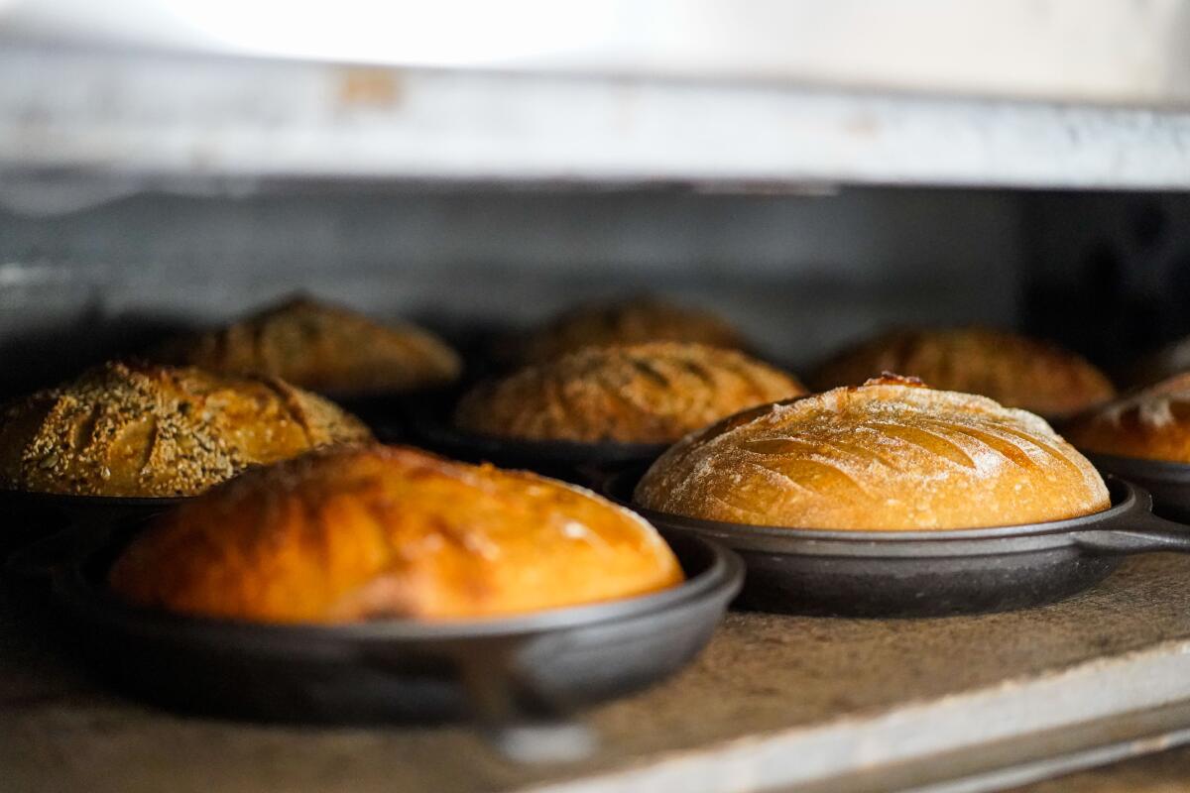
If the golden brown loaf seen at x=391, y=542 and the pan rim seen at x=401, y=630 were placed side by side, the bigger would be the pan rim.
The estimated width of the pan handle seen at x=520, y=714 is 26 mm.
